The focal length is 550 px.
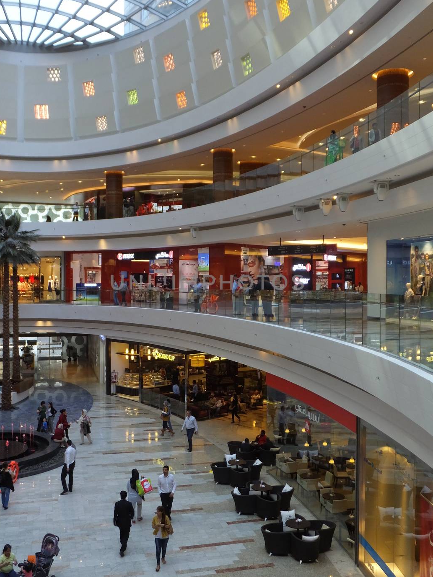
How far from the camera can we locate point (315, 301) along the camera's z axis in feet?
43.9

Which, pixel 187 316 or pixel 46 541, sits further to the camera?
pixel 187 316

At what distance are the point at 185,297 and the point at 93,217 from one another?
11350mm

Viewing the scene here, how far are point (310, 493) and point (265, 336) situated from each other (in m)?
4.59

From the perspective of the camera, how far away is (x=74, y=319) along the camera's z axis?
30.3 metres

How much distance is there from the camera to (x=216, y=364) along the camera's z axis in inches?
1072

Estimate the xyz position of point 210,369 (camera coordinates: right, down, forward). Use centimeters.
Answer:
(-29, 393, 2705)

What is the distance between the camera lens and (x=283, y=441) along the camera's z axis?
18.5 meters

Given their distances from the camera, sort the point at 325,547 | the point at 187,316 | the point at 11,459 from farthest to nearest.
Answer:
the point at 187,316
the point at 11,459
the point at 325,547

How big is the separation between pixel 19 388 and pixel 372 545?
2103cm

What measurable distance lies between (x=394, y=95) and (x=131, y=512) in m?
12.5

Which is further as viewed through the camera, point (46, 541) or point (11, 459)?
point (11, 459)

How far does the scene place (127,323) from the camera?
27371 mm

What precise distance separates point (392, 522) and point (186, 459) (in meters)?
9.25

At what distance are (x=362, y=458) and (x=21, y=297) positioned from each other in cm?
2360

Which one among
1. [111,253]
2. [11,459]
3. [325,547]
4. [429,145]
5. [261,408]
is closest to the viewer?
[429,145]

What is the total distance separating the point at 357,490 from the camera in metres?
12.9

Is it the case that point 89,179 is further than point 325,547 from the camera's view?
Yes

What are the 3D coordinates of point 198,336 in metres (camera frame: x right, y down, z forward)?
(-0.72, 1.96, 22.62)

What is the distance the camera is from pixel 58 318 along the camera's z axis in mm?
30676

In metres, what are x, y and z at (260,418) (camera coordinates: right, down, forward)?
(1.98, 5.87, 25.10)

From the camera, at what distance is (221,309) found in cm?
1975

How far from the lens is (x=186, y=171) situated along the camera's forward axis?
109ft
